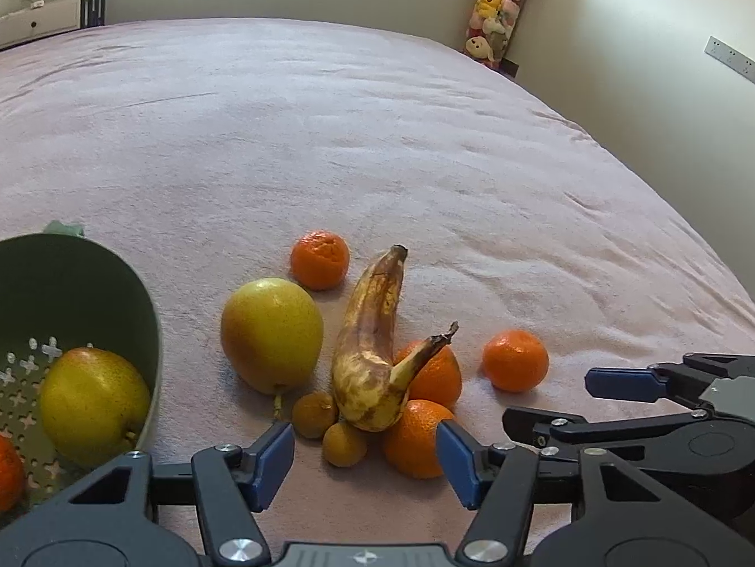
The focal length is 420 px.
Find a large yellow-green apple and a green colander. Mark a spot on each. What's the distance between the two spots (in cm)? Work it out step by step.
Large yellow-green apple: pixel (271, 323), depth ~ 22.8 cm
Green colander: pixel (28, 298), depth ~ 20.7 cm
Difference across the image ~ 16.9 cm
Depth difference = 22.8 - 20.7 = 2.1 cm
Straight-line distance = sqrt(difference across the image**2 + depth difference**2) = sqrt(16.9**2 + 2.1**2) = 17.0 cm
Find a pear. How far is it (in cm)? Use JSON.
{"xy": [94, 394], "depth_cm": 16.8}
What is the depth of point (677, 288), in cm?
46.6
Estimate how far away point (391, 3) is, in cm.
179.6
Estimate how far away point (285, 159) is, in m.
0.44
